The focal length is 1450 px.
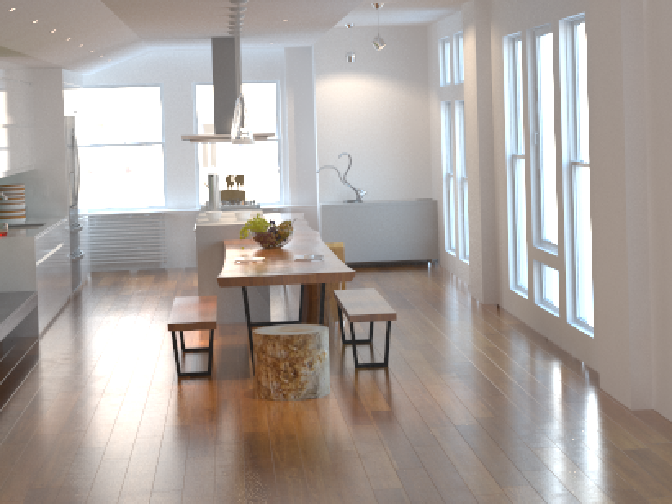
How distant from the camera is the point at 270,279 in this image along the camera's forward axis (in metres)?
9.34

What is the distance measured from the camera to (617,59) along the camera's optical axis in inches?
319

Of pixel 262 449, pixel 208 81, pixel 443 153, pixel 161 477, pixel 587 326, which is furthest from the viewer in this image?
pixel 208 81

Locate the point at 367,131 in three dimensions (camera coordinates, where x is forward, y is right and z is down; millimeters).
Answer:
(16564, 358, -1379)

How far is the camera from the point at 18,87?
43.3 feet

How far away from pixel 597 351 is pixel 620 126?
6.08 ft

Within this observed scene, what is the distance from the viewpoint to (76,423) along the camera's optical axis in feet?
27.7

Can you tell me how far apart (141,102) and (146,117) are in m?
0.18

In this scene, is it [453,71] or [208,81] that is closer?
[453,71]

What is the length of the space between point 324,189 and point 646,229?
28.6ft

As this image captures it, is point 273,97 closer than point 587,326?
No

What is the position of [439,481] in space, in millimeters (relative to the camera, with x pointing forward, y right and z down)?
(6784, 480, 1062)

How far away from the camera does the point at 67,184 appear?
1441 cm

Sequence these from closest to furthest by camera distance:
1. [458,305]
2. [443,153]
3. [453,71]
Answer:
1. [458,305]
2. [453,71]
3. [443,153]

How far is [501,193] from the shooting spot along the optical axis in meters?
12.4

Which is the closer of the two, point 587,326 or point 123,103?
point 587,326

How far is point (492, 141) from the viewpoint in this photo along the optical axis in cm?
1272

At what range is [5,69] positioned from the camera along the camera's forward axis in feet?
40.8

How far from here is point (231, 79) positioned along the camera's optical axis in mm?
14300

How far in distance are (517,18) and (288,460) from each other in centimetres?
528

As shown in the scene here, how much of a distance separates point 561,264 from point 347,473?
375cm

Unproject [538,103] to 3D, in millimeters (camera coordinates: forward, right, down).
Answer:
(11059, 1561, -1139)

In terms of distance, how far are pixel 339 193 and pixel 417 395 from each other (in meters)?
7.91
